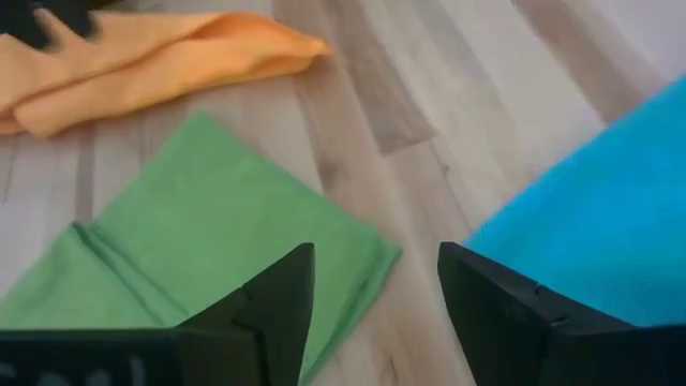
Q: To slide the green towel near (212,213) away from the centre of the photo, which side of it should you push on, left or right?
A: right
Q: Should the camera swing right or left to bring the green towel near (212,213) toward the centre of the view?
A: left
